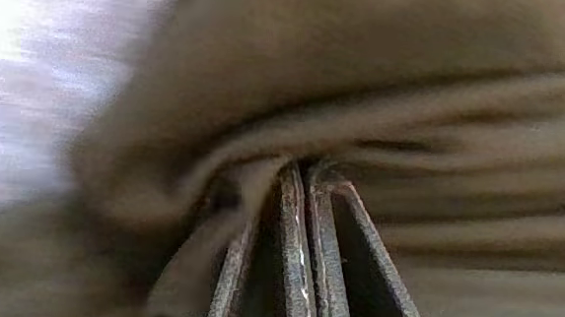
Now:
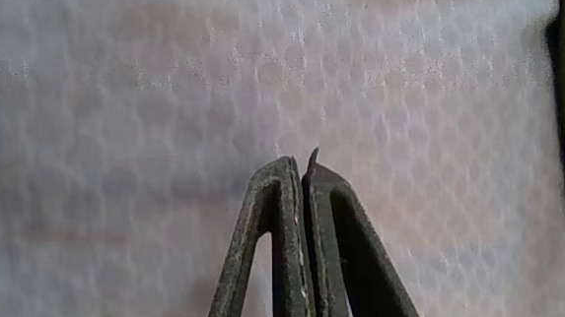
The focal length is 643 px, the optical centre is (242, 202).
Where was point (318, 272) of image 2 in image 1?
on the gripper
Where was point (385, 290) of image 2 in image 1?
on the gripper
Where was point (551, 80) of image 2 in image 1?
out of view
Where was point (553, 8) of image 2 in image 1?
out of view
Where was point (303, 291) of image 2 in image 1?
on the gripper
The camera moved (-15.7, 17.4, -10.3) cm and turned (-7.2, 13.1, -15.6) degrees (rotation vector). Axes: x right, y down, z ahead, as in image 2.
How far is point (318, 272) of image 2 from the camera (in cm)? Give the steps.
Match in image 1: it moves with the camera, so can't triangulate
Depth ≈ 9.8 cm
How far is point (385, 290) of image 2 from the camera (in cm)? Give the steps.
Match in image 1: it moves with the camera, so can't triangulate
Depth ≈ 9.8 cm
